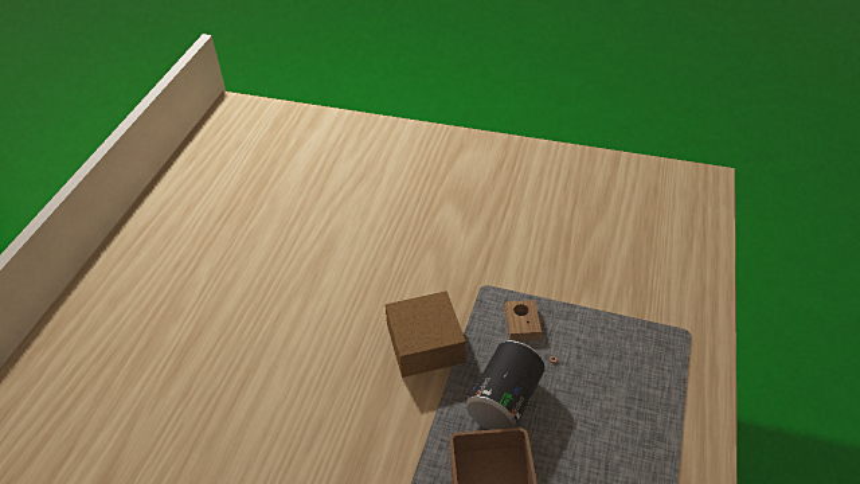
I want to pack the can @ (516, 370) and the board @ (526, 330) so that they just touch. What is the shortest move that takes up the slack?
1.8 in
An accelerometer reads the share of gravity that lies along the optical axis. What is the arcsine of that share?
46°
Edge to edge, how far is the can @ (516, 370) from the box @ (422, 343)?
1.6 in
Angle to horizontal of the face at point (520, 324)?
0°
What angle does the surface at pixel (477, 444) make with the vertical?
2°
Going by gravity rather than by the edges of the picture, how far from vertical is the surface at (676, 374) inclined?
90°
